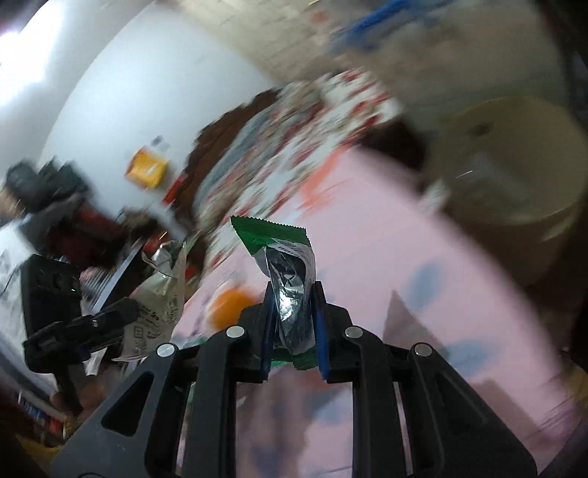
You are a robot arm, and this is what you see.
How far does point column 402, row 230 lie from the point of view of this shot, in m? A rough figure will do. 0.2 metres
What depth does the camera see point column 217, row 121 at, in m? A rough figure will do. 2.1 metres
Verify: point column 118, row 256 has smaller depth from the camera than point column 286, row 110. no
Give me the range from the camera to point column 352, row 288. (in m) A rough figure will do. 0.2 metres
camera to point column 182, row 140 distance pls
(in m) A rough figure will do. 2.1 metres
